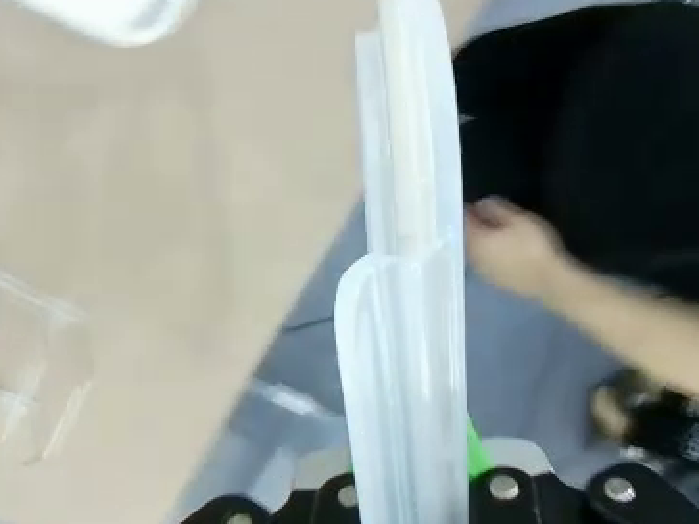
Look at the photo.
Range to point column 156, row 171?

51 centimeters

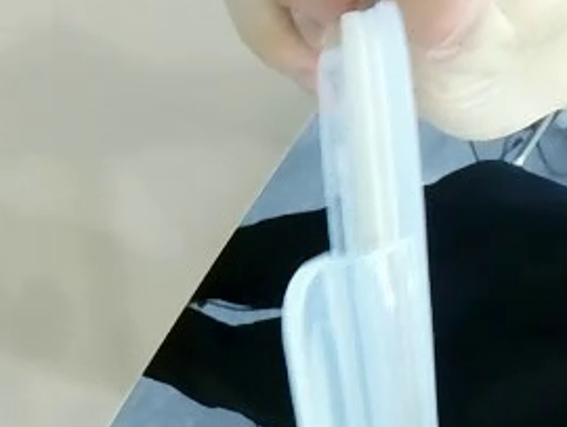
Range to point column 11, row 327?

47 centimeters

